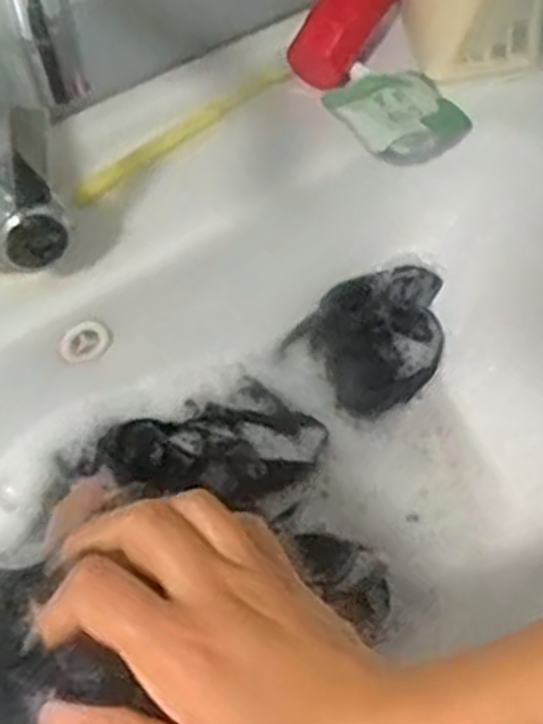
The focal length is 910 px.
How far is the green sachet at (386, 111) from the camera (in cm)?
55.7
